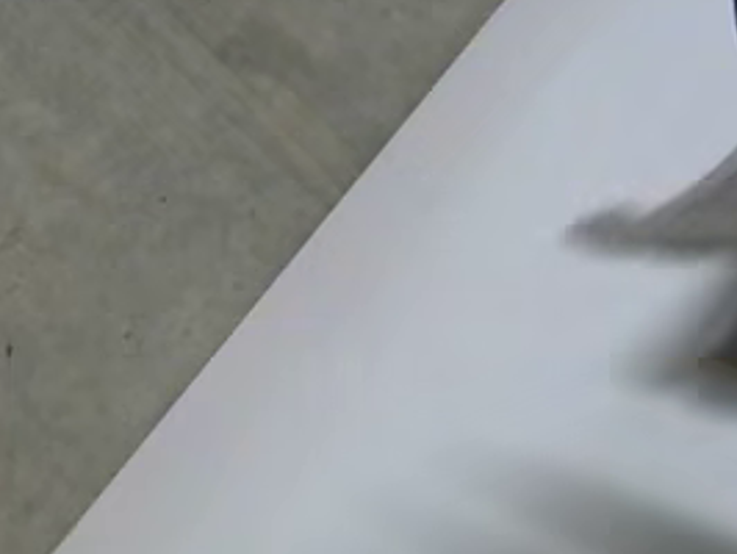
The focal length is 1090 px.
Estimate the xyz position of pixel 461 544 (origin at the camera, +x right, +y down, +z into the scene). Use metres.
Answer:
(0.027, 0.081, 0.328)

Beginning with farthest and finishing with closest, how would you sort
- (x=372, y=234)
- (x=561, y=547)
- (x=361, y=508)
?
(x=372, y=234), (x=361, y=508), (x=561, y=547)

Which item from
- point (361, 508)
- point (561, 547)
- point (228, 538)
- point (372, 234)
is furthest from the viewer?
point (372, 234)

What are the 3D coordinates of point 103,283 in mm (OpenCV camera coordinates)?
(-162, 4, 653)

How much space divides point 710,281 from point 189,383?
0.411m

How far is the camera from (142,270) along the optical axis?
661 millimetres

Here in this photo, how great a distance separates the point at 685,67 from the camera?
1.449ft

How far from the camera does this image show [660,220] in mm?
375

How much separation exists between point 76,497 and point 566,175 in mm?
369

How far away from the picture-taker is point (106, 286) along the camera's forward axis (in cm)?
65.3

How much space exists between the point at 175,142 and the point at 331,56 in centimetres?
11.6

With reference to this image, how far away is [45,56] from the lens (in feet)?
2.076

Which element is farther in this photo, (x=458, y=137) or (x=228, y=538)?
(x=458, y=137)

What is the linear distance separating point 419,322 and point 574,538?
182 mm

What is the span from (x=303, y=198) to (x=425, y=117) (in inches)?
3.60

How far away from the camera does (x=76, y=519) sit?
2.137ft

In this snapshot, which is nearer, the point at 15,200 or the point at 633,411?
the point at 633,411

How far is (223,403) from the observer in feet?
1.943

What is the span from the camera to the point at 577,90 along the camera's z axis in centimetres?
51.4

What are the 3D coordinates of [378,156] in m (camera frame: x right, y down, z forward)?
(0.005, -0.077, 0.707)

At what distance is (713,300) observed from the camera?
1.055ft

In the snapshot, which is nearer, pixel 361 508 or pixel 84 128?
pixel 361 508

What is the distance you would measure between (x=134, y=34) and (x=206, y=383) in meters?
0.215
